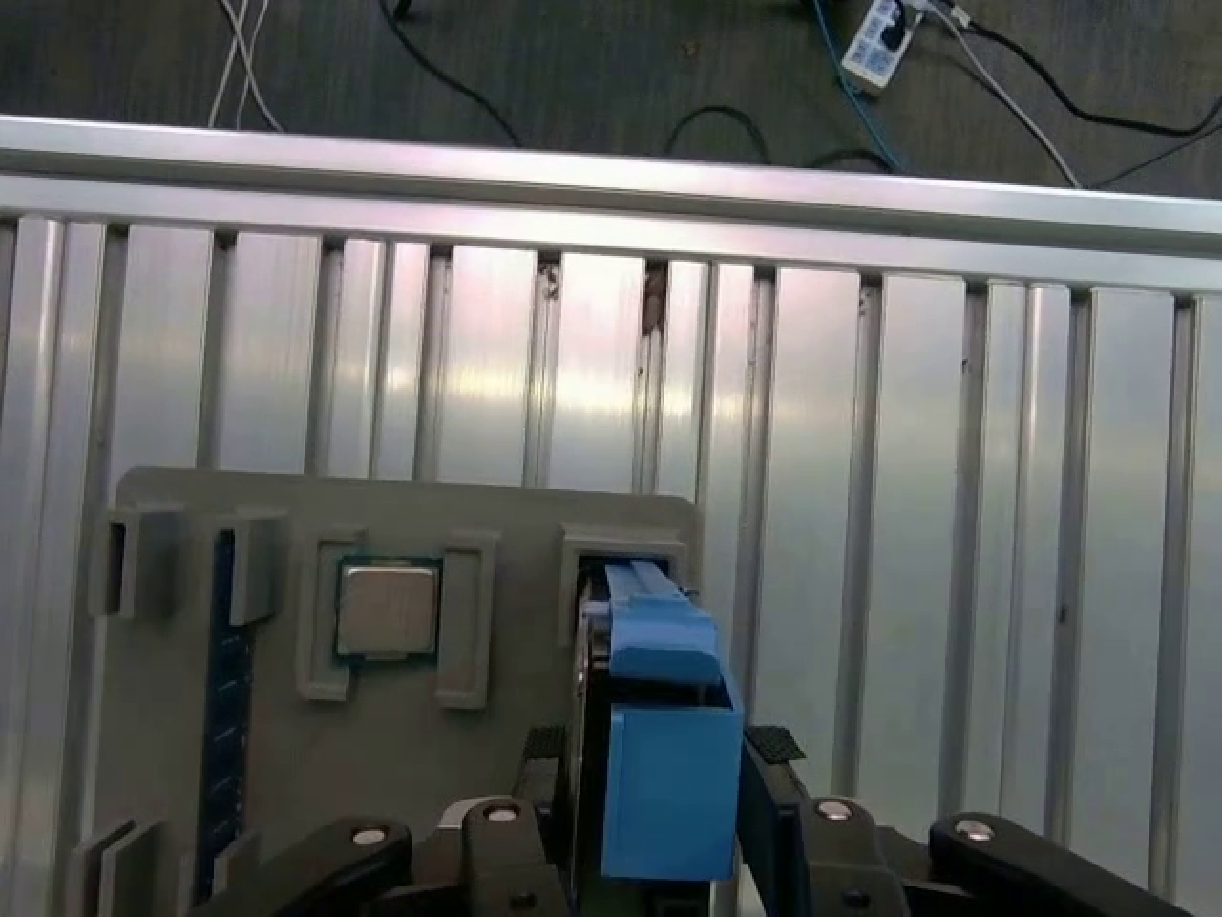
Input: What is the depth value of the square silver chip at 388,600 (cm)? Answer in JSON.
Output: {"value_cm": 26}
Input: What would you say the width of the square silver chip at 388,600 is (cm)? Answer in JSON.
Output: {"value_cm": 3}
